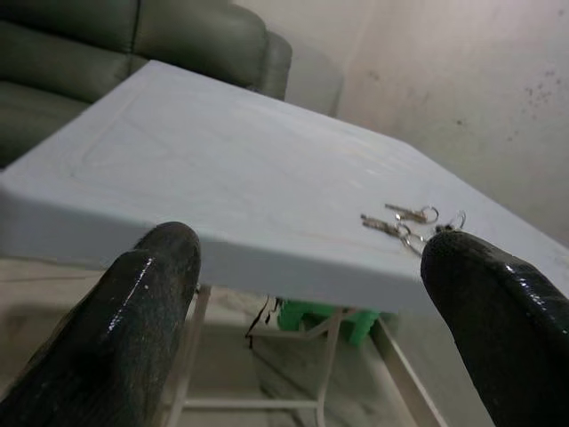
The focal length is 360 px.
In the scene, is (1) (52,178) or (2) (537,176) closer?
(1) (52,178)

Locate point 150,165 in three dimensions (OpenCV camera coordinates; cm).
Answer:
(-11.9, -4.0, 30.8)

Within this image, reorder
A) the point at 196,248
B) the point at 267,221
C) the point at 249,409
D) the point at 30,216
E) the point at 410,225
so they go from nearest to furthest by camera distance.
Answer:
1. the point at 196,248
2. the point at 30,216
3. the point at 267,221
4. the point at 410,225
5. the point at 249,409

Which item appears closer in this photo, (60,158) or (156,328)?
(156,328)

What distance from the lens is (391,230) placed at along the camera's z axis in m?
0.374

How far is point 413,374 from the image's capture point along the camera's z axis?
3.839 feet

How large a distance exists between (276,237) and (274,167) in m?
0.191

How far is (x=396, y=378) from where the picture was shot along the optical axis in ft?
4.018

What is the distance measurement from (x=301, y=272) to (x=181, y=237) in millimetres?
169

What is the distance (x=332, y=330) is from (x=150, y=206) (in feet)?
2.517

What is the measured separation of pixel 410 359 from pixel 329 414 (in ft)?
1.157

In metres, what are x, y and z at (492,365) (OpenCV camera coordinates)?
(0.041, 0.031, 0.074)

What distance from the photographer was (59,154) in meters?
0.261

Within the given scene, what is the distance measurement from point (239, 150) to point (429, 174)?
0.487 metres

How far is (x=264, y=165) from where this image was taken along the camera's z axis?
438 mm

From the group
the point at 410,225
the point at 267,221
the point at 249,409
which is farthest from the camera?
the point at 249,409

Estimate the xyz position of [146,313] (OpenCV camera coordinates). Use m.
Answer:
(-0.027, 0.019, 0.066)

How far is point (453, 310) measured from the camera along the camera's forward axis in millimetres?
88

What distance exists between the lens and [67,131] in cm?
30.5

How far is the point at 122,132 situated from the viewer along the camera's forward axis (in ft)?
1.168

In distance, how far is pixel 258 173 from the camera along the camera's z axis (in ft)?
1.311

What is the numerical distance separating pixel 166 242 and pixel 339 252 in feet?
0.679

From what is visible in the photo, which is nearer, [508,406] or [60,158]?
[508,406]
